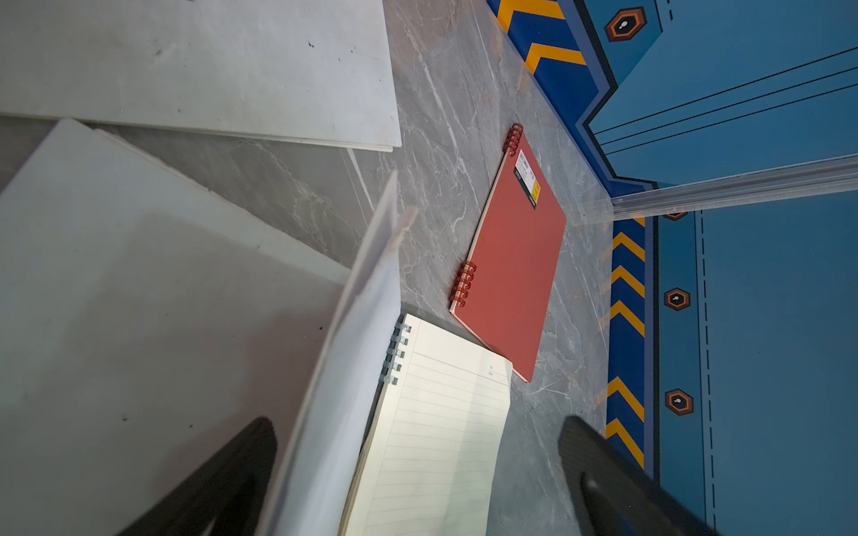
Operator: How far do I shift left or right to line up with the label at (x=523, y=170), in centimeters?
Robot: 14 centimeters right
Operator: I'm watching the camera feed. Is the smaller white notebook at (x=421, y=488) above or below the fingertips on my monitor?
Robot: below
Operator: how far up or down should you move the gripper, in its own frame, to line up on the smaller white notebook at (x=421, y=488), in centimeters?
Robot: 19 centimeters down
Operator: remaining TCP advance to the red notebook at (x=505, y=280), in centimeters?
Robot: 25 centimeters
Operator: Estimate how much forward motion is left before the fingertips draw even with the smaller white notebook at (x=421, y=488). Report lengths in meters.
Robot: 0.08 meters
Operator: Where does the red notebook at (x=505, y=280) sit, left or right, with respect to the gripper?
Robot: right
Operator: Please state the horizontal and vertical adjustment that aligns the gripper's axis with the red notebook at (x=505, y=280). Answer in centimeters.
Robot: 10 centimeters right and 9 centimeters down
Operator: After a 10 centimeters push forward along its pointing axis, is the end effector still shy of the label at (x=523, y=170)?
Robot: yes
